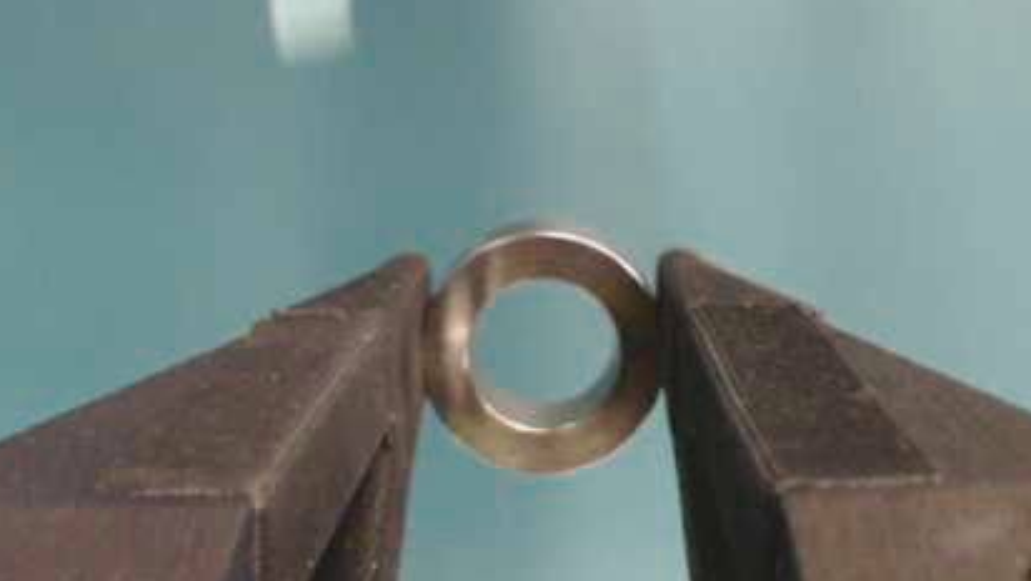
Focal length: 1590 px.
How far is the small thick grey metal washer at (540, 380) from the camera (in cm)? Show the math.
Actual size ≈ 2.5 cm
Edges: (540, 224), (540, 472)
Apparent size = 472 - 224 = 248 px
Distance from the camera = focal length * actual size / apparent size = 1590 * 2.5 / 248 = 16.0 cm
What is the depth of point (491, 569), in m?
0.23
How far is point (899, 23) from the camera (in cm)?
25.0
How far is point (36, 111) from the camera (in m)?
0.24
